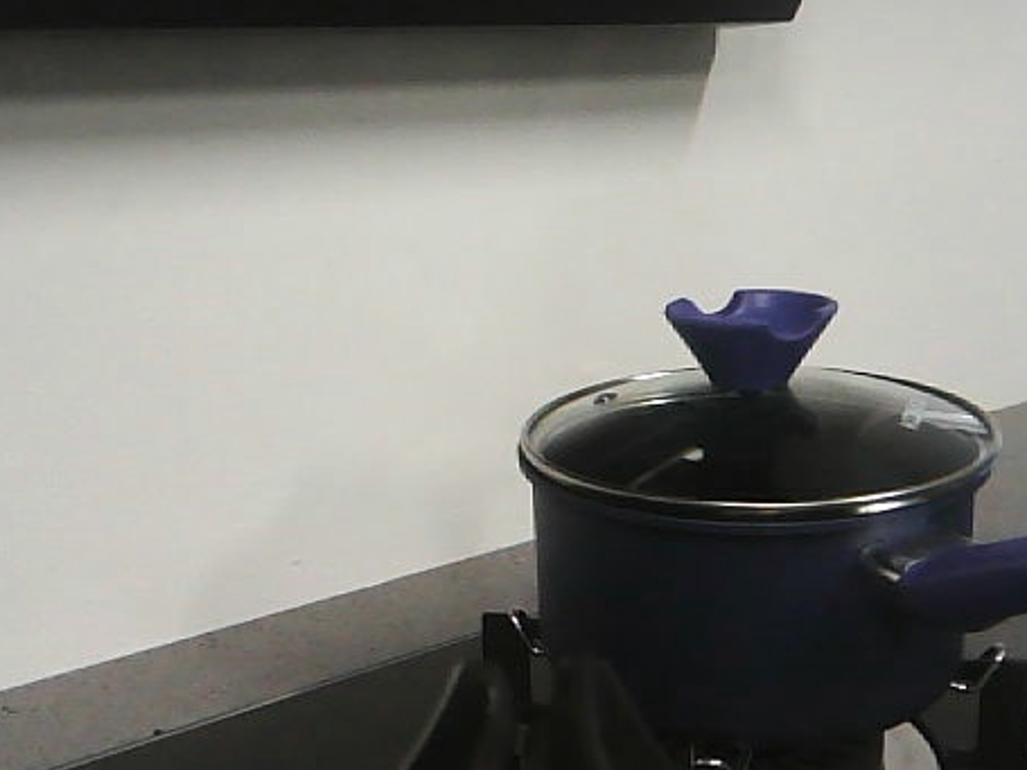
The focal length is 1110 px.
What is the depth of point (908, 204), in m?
0.799
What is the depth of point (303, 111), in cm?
55.3
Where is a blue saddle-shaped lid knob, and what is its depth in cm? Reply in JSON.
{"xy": [750, 344], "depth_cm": 36.9}
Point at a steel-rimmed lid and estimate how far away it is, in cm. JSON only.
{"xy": [910, 452], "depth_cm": 35.5}
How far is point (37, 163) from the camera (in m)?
0.494
